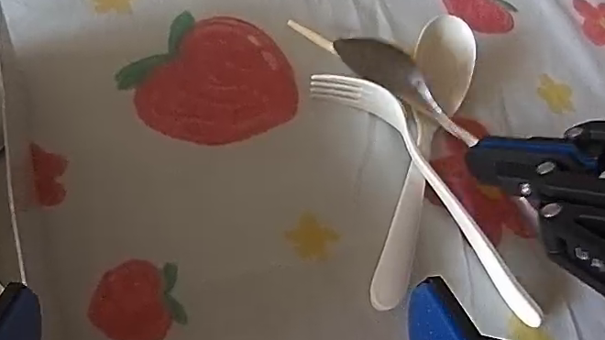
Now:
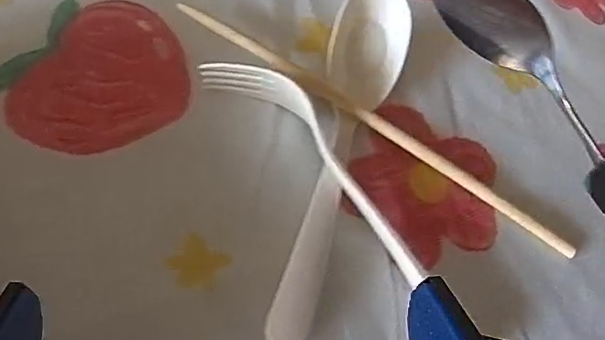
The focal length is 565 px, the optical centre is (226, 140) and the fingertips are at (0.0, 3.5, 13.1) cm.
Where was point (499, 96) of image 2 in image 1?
[543, 114]
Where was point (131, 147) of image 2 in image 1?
[250, 141]
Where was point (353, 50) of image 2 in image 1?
[429, 71]
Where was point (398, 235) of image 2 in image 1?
[471, 221]
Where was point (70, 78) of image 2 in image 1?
[193, 81]
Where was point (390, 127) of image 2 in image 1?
[463, 133]
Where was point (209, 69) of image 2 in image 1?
[316, 79]
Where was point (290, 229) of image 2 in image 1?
[386, 213]
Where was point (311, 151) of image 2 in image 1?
[400, 150]
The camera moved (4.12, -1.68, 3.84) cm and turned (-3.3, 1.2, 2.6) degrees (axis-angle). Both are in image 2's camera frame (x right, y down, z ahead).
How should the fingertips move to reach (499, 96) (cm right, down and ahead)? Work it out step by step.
In image 1: (543, 114)
Lens distortion: too large to triangulate
Depth ~ 23.2 cm
Right of the camera ~ 12.2 cm
Down from the camera ~ -2.0 cm
From the fingertips = (right, down, depth) - fingertips = (12.2, -2.0, 23.2) - (0.0, 3.5, 13.1) = (12.2, -5.5, 10.1) cm
If I closed now, would that point be between the fingertips? no
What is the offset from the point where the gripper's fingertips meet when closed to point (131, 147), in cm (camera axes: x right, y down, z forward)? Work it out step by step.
In image 1: (250, 141)
Lens distortion: small
Corrected for the turn = (250, 141) rotated by (3.3, -1.2, -2.6) degrees = (237, 108)
Parallax in x = 237 - 131 = 106 px
Pixels from centre = 237 - 226 = 11 px
Depth = (focal length * move right - pixels from centre * move ahead) / parallax = (565 * 4.12 - 11 * 3.84) / 106 = (2327.8 - 42.24) / 106 = 2285.56 / 106 = 21.6 cm
Right of the camera = (x - centre x) * depth / focal length = (131 - 226) * 21.6 / 565 = -3.6 cm
Down from the camera = (y - centre y) * depth / focal length = (147 - 140) * 21.6 / 565 = 0.3 cm
From the fingertips = (right, down, depth) - fingertips = (-3.6, 0.3, 21.6) - (0.0, 3.5, 13.1) = (-3.6, -3.2, 8.5) cm
If I closed now, would that point be between the fingertips? no
